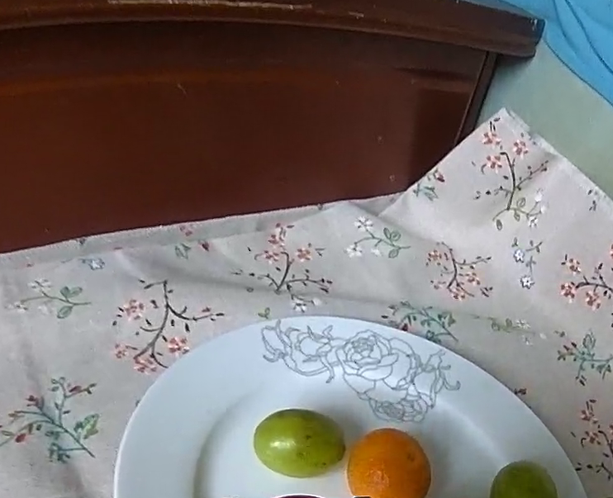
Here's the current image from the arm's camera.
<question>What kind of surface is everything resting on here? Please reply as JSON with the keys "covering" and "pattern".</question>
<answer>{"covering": "fabric", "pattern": "floral"}</answer>
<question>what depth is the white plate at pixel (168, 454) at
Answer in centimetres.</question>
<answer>22.1</answer>
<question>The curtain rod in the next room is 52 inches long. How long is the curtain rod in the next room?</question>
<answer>The curtain rod is 52 inches long.</answer>
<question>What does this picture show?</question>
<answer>A white plate with a rose line drawing holds an orange fruit and green fruits, set on a flower-patterned cloth in front of a dark reddish-brown wooden panel.</answer>
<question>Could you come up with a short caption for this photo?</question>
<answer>Fruit on a white plate</answer>
